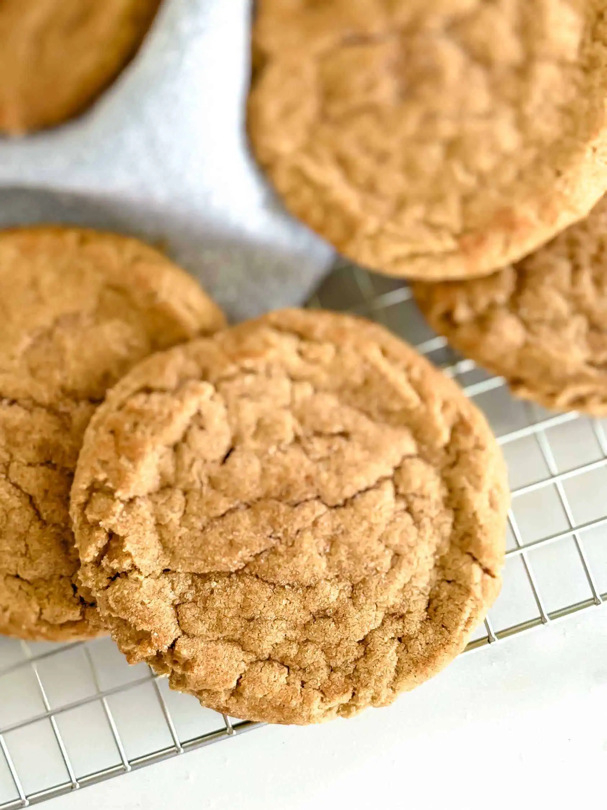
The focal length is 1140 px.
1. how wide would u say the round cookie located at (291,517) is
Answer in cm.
9.0
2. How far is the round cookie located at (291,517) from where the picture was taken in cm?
23.8
